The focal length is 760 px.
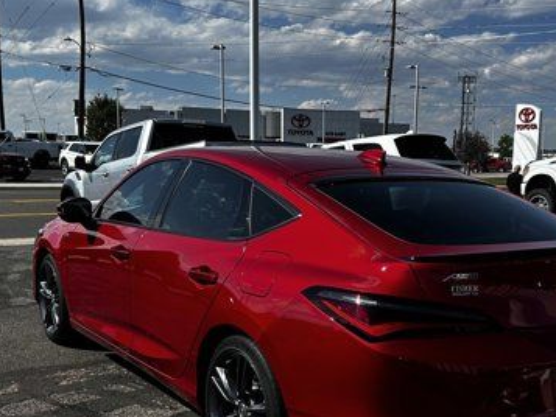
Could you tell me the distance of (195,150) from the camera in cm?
442

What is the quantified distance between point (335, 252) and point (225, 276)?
0.65 meters

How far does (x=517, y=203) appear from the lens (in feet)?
12.6

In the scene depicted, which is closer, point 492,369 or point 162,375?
point 492,369

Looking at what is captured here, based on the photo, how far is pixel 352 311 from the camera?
2.75 meters

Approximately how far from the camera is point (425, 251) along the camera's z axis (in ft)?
9.41

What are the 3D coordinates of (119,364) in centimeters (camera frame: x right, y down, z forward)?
(-109, 108, 523)

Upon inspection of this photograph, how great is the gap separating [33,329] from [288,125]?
75.1 meters

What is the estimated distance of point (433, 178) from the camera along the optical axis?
153 inches

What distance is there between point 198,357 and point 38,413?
129cm

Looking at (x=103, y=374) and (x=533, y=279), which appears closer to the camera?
(x=533, y=279)

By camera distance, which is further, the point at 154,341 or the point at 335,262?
the point at 154,341

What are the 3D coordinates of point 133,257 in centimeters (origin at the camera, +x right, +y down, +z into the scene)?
(-81, 28, 431)

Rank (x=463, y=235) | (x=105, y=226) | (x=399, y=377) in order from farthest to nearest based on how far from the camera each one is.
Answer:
1. (x=105, y=226)
2. (x=463, y=235)
3. (x=399, y=377)

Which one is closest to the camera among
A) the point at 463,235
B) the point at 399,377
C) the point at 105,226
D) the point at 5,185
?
the point at 399,377

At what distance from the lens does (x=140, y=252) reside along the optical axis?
167 inches

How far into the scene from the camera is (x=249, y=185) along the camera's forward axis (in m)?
3.71

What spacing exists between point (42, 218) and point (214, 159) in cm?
1252

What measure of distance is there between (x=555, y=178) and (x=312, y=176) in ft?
49.2

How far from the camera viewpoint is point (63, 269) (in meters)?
5.40

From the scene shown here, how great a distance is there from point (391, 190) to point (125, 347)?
1867 millimetres

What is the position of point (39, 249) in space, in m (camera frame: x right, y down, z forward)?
(-1.83, 0.32, 5.96)

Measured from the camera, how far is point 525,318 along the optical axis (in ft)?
9.18
